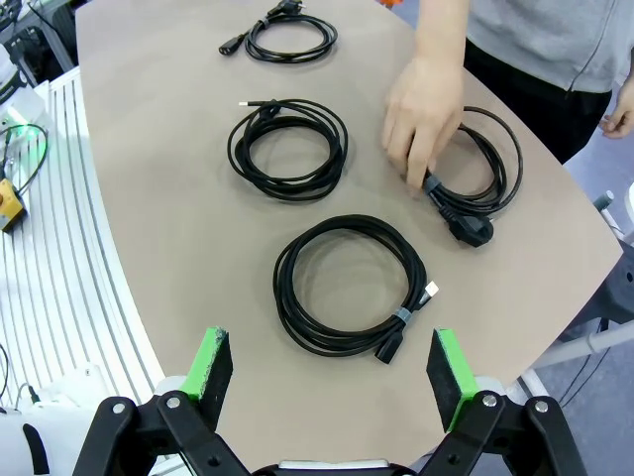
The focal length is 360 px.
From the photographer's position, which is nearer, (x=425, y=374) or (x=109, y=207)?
(x=425, y=374)

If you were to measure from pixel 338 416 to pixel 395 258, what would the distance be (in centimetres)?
17.7

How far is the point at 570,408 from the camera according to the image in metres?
1.090

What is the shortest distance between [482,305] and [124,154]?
1.646 ft

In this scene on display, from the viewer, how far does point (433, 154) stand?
0.395m

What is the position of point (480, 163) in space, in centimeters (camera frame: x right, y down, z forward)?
(22.0, -11.0, 44.5)

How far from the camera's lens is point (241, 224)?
0.399 metres

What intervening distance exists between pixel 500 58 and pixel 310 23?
0.366 meters

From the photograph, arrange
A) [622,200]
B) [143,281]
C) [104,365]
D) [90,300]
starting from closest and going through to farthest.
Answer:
[143,281], [104,365], [90,300], [622,200]

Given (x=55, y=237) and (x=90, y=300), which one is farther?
(x=55, y=237)

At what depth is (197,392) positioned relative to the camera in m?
0.096

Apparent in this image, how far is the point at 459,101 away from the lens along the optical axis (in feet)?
1.217

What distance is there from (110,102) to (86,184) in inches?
7.63

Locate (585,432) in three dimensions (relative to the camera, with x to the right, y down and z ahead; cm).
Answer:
(111.5, 78.6, 103.8)

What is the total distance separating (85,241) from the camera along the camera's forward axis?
0.545 meters

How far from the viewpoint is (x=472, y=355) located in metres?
0.343

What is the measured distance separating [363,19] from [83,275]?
26.94 inches

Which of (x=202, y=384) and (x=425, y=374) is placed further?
(x=425, y=374)

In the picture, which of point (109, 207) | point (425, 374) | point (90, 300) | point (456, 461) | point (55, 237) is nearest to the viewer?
point (456, 461)

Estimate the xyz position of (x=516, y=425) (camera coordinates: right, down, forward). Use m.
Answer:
(0.057, 0.052, 0.082)

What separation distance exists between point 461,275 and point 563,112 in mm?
472

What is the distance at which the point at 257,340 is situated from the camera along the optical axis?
1.136ft

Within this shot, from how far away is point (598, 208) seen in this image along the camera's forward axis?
137.5 cm
